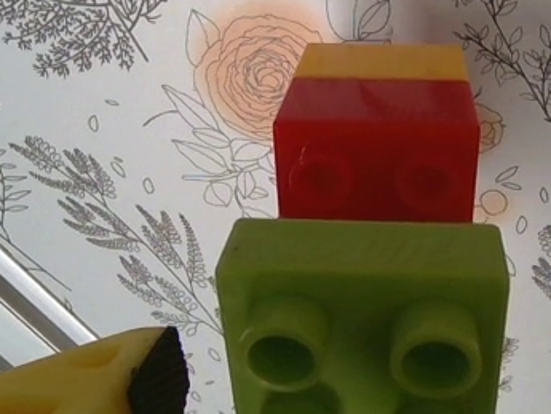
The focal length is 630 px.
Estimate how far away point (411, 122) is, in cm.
9.5
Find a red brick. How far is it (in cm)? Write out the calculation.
Location: (376, 152)
Edge pixels: (275, 147), (476, 151)
Size in the image = sqrt((476 - 275)^2 + (151 - 147)^2) = 201 px
Physical size ≈ 3.1 cm
Distance = focal length * physical size / size in the image = 630 * 3.1 / 201 = 9.7 cm
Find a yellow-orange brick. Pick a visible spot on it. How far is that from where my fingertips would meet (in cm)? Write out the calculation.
Where the fingertips would meet: pixel (371, 353), depth ≈ 9.3 cm
Yellow-orange brick: pixel (380, 61), depth ≈ 12.0 cm
Ahead = object depth - fingertip depth = 12.0 - 9.3 = 2.7 cm
Right of the fingertips ≈ 0.2 cm
Down from the fingertips ≈ -4.6 cm
Straight-line distance = sqrt(ahead^2 + right^2 + down^2) = sqrt(2.7^2 + 0.2^2 + (-4.6)^2) = 5.3 cm
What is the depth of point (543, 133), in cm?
17.6
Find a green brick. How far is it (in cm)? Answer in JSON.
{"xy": [363, 349], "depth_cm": 7.5}
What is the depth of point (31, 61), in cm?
17.7
